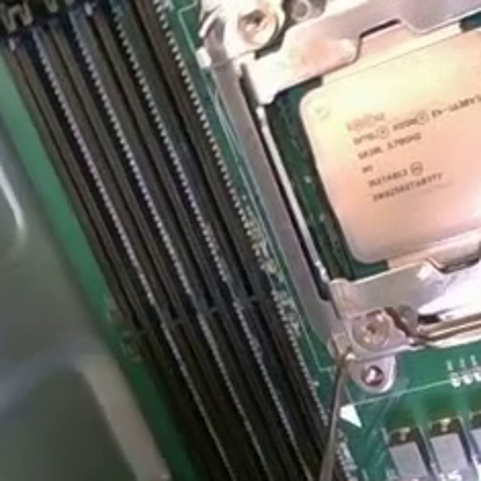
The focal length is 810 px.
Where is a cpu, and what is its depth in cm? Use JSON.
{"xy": [418, 134], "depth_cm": 16.4}
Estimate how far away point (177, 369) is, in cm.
20.5
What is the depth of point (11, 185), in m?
0.189
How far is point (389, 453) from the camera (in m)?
0.195
